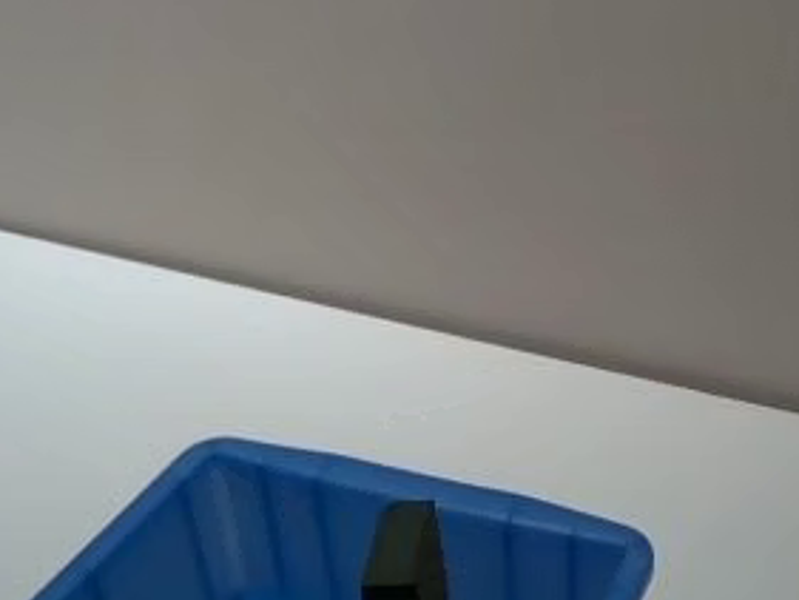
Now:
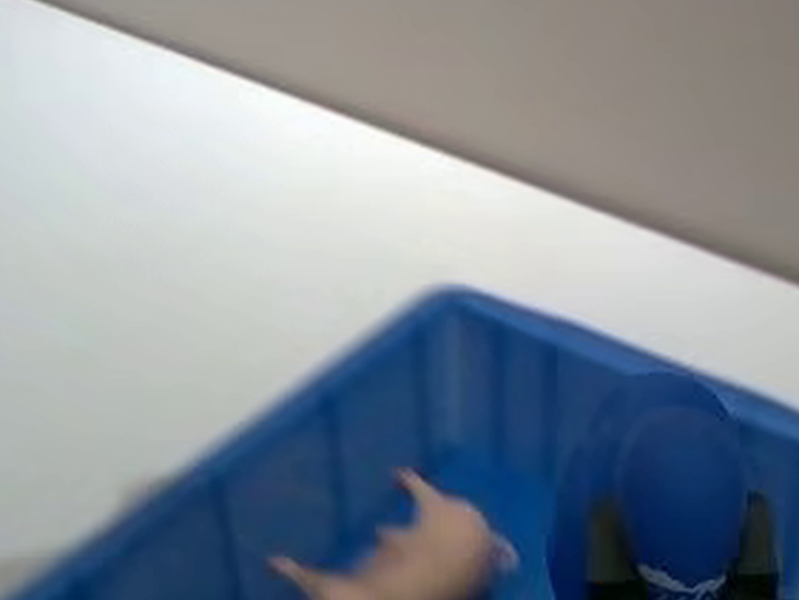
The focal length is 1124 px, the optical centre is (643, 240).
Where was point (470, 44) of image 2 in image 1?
[212, 174]
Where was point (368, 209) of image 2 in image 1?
[128, 355]
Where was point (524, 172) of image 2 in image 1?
[286, 290]
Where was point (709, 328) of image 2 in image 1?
[483, 420]
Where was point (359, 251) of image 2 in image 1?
[124, 401]
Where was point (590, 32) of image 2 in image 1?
[328, 150]
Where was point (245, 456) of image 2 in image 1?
out of view
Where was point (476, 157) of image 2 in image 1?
[236, 282]
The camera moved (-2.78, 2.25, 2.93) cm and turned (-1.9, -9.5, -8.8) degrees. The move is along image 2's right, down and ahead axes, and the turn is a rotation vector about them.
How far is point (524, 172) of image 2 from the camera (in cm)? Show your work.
Match in image 1: (286, 290)
Lens distortion: small
Corrected for the turn = (286, 290) rotated by (1.9, 9.5, 8.8) degrees = (482, 212)
Parallax in x = 482 - 524 = -42 px
Pixels from centre = 482 - 643 = -161 px
Depth = (focal length × move right - pixels from centre × move ahead) / parallax = (1124 × (-2.78) - (-161) × 2.93) / (-42) = (-3124.72 - (-471.73)) / (-42) = -2652.99 / (-42) = 63.2 cm
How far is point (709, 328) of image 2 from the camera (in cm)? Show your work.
Match in image 1: (483, 420)
Lens distortion: small
Corrected for the turn = (483, 420) rotated by (1.9, 9.5, 8.8) degrees = (648, 368)
Parallax in x = 648 - 709 = -61 px
Pixels from centre = 648 - 643 = 5 px
Depth = (focal length × move right - pixels from centre × move ahead) / parallax = (1124 × (-2.78) - 5 × 2.93) / (-61) = (-3124.72 - 14.65) / (-61) = -3139.37 / (-61) = 51.5 cm
